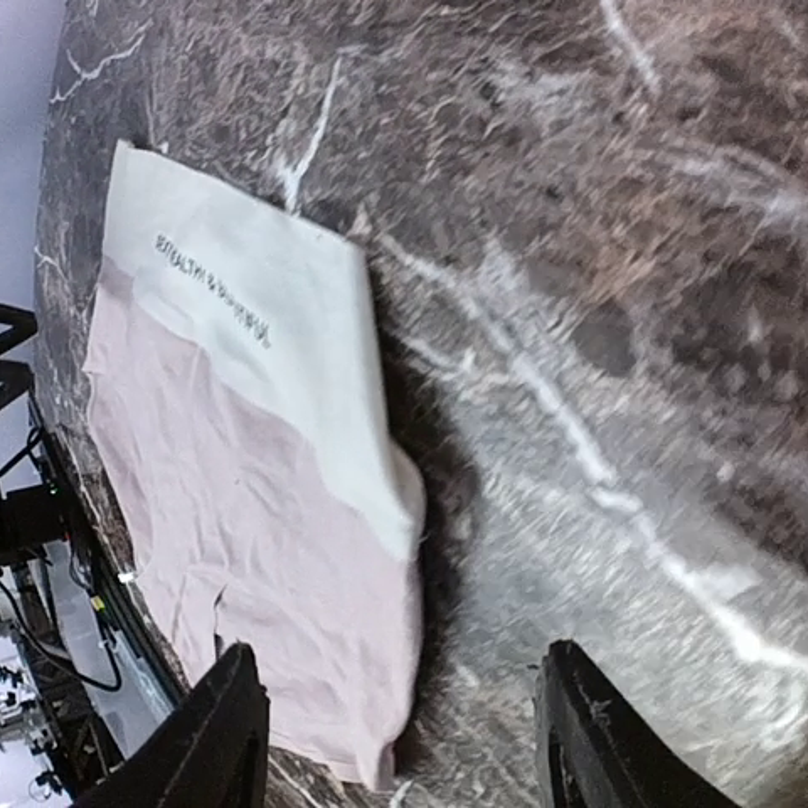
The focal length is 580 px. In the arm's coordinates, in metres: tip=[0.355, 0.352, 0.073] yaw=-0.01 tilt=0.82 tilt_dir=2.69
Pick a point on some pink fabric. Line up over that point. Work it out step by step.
Pink fabric: at (251, 554)
Where the gripper would land: (567, 587)
Offset right in the image ≈ -0.153 m
Offset up in the image ≈ -0.036 m, ignoring height (the point only appears above the landing spot because of the viewpoint)
Image right, in the arm's axes = (cos(yaw), sin(yaw)) = (cos(-0.01), sin(-0.01)) = (1.000, -0.010)
Image up, in the arm's axes = (-sin(yaw), cos(yaw)) = (0.010, 1.000)
Move = offset right × image right + offset up × image up = -0.153 × (1.000, -0.010) + (-0.036) × (0.010, 1.000) = (-0.153, -0.034) m
New position = tip + move = (0.355, 0.352) + (-0.153, -0.034) = (0.202, 0.318) m
Distance to move = √((-0.153)² + (-0.034)²) = 0.157 m
Already lined up (within 0.02 m)? 0.157 ≥ 0.02, so no
